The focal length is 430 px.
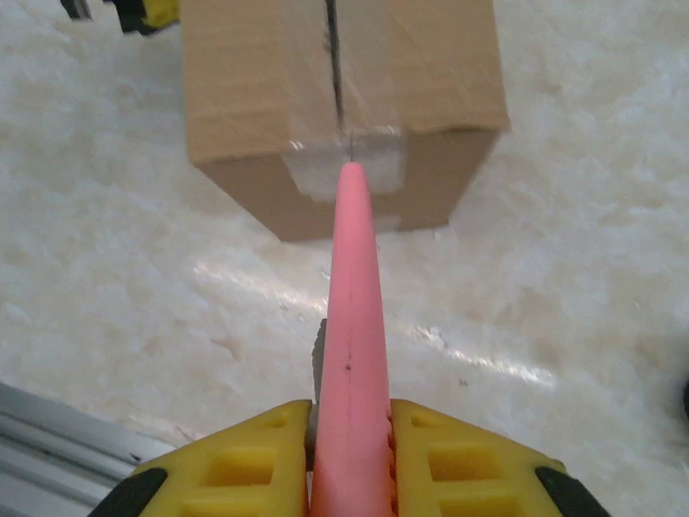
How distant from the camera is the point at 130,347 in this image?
1.098 ft

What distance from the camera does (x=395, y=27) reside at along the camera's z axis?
17.8 cm

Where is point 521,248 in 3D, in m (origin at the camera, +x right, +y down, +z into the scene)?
(0.135, -0.011, 0.323)

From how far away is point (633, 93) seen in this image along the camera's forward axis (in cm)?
33.5

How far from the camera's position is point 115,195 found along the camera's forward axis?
35.4 centimetres

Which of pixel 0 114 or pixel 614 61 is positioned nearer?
pixel 614 61

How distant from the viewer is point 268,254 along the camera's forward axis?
1.106ft

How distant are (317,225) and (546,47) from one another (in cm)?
24.5

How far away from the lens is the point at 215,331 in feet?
1.09

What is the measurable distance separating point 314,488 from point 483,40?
0.583 ft

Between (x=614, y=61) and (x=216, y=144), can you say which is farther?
(x=614, y=61)

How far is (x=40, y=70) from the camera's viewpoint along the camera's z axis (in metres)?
0.38

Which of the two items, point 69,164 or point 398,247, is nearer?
point 398,247

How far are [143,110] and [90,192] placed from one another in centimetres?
8.3

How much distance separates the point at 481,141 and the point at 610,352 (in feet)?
0.73

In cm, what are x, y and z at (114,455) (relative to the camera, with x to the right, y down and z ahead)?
(-17.6, 14.7, 32.1)

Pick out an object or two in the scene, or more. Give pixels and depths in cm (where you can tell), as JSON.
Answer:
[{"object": "aluminium rail", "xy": [65, 425], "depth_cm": 32.7}, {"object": "pale marbled tabletop", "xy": [560, 215], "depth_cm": 32.5}, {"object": "clear tape", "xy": [319, 172]}]

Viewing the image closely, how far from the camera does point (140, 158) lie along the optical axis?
35.8 cm
